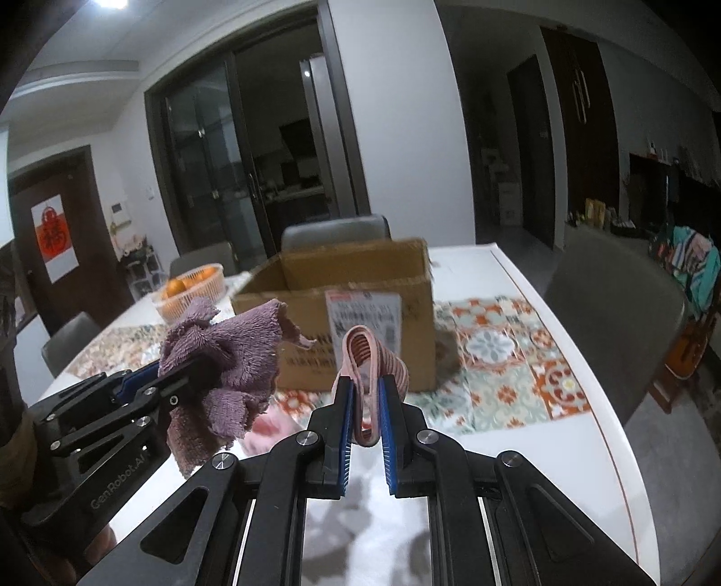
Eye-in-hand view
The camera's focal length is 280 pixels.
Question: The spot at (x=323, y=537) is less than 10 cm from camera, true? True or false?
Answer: False

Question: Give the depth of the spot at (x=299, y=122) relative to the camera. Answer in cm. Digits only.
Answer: 293.0

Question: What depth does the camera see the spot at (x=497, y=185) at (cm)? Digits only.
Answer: 297.9

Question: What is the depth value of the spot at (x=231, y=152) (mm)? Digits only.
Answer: 1488

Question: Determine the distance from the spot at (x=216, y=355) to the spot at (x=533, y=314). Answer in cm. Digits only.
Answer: 45.9

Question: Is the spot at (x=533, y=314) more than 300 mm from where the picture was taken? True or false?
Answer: True

